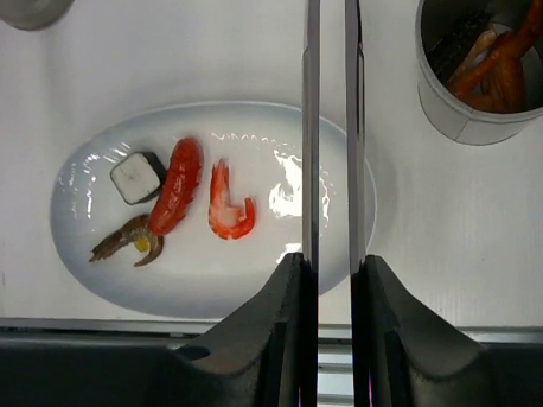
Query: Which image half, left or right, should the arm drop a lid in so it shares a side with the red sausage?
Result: left
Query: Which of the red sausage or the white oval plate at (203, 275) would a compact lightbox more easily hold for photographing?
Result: the red sausage
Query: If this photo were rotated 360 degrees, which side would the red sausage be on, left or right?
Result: left
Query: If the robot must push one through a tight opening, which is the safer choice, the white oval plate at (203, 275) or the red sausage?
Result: the red sausage
